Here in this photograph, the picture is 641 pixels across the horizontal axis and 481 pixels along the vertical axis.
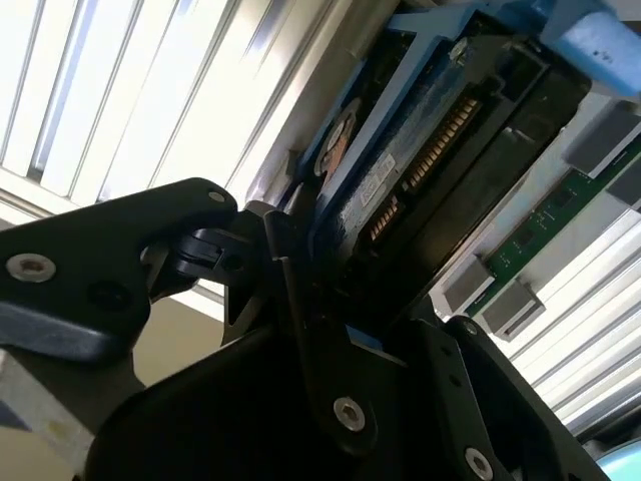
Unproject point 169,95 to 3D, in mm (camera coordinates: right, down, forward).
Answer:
(-83, -81, 215)

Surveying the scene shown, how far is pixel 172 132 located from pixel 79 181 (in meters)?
0.069

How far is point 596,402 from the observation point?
0.345 metres

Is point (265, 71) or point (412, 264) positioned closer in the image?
point (412, 264)

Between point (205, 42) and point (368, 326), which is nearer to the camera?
point (368, 326)

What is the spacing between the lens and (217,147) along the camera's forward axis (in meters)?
0.230

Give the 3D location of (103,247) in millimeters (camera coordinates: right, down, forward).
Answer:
(-41, 1, 73)

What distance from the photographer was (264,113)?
22.0 centimetres

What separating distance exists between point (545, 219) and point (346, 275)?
0.187 metres

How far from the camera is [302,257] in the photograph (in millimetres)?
101

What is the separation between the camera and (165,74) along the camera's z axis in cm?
21.0

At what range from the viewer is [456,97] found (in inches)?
3.42

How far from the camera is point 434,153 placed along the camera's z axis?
3.55 inches

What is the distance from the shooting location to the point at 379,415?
0.073 meters

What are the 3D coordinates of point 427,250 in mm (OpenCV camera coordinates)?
(25, 1, 94)

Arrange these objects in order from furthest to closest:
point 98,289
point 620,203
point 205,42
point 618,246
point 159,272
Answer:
point 618,246 → point 620,203 → point 205,42 → point 159,272 → point 98,289

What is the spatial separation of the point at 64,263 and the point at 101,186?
0.202 meters

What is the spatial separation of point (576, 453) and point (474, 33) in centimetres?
9.7

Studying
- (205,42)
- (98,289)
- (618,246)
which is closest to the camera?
(98,289)

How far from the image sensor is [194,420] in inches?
2.31

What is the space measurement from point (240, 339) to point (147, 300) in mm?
19

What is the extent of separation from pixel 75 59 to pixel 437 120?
0.206m
